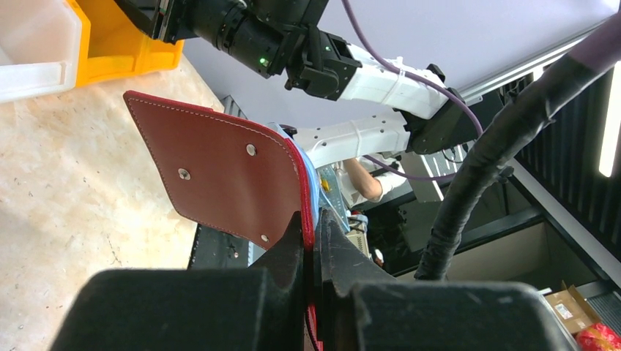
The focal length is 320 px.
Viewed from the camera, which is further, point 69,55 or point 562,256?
point 562,256

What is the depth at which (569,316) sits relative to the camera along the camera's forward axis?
2.825 m

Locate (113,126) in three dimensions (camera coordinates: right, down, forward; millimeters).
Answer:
(-247, -59, 382)

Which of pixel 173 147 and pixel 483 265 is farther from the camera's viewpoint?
pixel 483 265

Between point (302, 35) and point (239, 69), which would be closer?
point (302, 35)

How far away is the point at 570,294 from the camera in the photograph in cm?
292.2

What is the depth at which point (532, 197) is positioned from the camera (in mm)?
3974

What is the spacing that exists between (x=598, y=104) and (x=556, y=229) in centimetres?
169.6

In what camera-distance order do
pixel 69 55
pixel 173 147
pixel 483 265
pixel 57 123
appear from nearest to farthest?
1. pixel 173 147
2. pixel 69 55
3. pixel 57 123
4. pixel 483 265

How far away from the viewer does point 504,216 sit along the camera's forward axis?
439.2cm

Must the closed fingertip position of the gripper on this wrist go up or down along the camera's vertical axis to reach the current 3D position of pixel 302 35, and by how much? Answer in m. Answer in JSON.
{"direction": "up", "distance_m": 0.172}

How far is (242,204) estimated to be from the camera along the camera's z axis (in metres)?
0.180

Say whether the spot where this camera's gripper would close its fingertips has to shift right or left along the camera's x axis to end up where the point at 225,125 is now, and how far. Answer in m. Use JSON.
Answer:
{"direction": "left", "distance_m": 0.042}

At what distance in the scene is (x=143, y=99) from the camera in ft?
0.531

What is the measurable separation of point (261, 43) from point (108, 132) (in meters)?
0.210

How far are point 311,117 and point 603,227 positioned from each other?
150.21 inches

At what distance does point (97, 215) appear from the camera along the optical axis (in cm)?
31.1

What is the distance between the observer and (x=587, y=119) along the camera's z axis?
9.068 ft

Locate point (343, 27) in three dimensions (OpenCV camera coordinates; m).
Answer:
(0.064, -0.339, 0.720)

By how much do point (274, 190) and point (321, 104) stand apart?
2.316ft

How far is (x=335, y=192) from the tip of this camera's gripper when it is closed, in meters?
0.956

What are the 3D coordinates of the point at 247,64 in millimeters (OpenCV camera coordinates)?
(-77, -126, 359)

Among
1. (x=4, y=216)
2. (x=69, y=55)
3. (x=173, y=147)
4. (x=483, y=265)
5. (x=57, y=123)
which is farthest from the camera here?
(x=483, y=265)

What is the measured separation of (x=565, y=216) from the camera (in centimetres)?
360.9

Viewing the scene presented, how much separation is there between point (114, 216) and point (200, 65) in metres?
0.512

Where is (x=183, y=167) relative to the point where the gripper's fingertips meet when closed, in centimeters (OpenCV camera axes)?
(-7.5, -2.4, 2.9)

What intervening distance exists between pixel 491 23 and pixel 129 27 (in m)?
0.763
